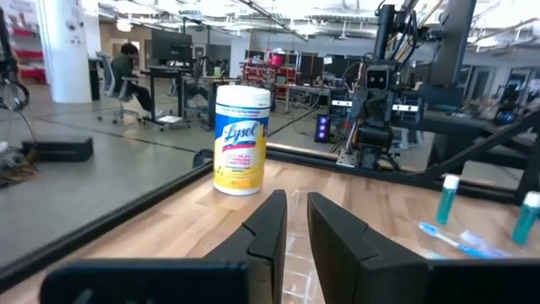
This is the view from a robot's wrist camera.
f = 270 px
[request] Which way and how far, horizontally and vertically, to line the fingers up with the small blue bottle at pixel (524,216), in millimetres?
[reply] right 340 millimetres, down 154 millimetres
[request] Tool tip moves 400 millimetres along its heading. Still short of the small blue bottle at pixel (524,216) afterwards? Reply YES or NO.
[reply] NO
